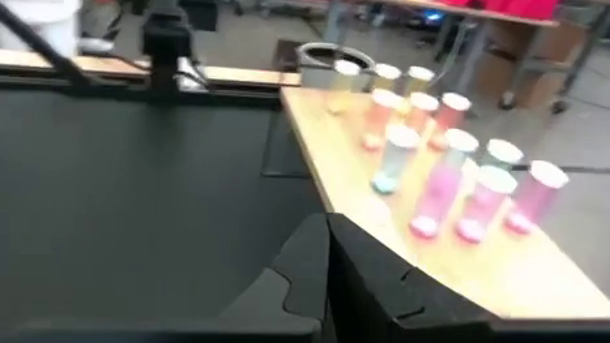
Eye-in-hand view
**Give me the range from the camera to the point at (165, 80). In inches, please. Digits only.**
29.6

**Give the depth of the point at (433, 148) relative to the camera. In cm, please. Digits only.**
49.8

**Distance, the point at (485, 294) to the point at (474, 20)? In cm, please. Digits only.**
356.2

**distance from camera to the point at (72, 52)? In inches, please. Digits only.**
92.1

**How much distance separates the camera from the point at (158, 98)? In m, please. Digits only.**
0.760

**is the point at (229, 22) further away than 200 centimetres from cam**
Yes.

